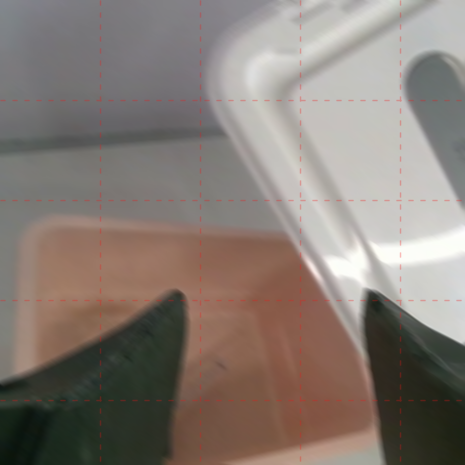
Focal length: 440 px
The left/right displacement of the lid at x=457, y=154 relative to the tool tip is 4.0 in right.
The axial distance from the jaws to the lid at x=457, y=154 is 4.4 in.
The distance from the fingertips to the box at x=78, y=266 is 11.6 in.
